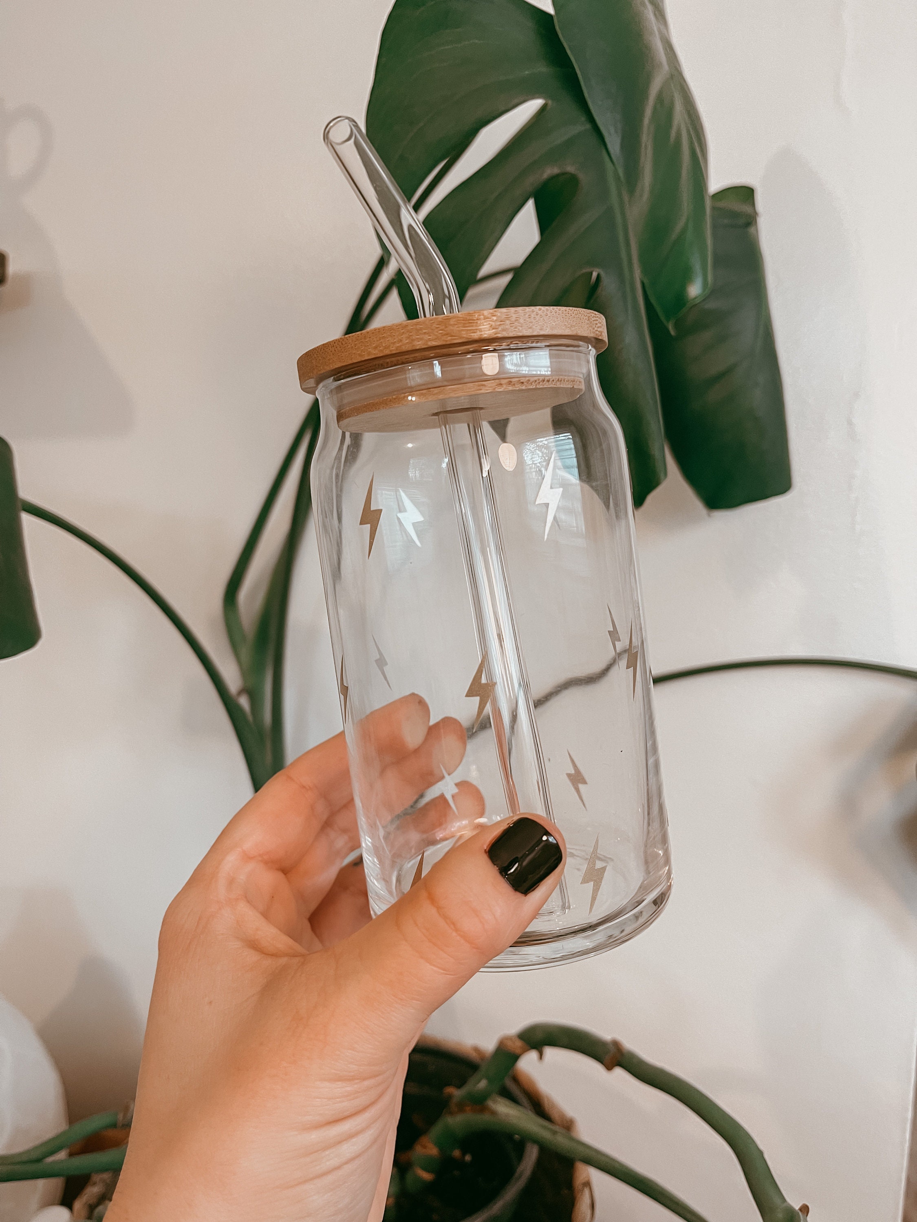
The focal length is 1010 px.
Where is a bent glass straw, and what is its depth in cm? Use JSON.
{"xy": [465, 475], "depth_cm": 23.8}
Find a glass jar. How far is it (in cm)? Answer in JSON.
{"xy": [489, 605], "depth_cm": 24.8}
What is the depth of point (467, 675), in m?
0.253
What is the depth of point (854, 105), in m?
0.349
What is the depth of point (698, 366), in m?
0.332
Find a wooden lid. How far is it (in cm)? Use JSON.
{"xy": [448, 337], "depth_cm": 20.3}
